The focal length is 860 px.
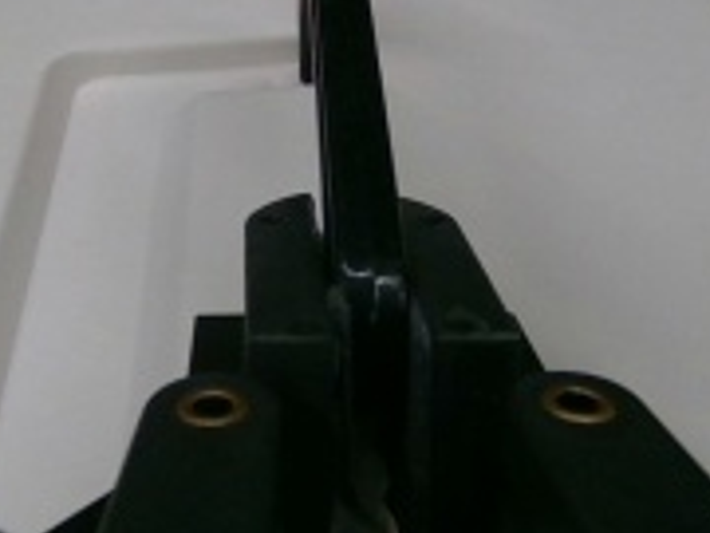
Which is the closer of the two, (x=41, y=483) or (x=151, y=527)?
(x=151, y=527)

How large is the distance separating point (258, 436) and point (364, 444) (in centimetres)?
2.4

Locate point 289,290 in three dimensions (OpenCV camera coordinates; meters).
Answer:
(-0.006, 0.002, 0.084)

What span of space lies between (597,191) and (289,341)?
111mm

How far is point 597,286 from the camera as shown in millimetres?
155

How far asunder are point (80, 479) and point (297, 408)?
0.226 feet

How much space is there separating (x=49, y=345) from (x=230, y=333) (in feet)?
0.259

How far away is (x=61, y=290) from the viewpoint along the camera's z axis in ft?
0.531

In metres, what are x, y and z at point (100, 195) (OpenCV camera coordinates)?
(-0.053, -0.015, 0.173)

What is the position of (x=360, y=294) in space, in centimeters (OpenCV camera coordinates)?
(0.0, 0.3, 8.3)

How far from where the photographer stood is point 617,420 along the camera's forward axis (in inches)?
2.78

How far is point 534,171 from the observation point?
0.175 m

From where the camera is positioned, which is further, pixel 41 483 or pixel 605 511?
pixel 41 483

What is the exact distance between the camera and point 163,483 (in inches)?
2.41

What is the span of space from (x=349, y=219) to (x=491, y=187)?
92 millimetres

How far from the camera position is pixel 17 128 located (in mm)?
174

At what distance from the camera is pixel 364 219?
87mm

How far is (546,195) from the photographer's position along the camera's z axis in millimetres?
171

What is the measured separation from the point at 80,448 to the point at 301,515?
0.069 metres

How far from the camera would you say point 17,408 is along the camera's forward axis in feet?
0.469
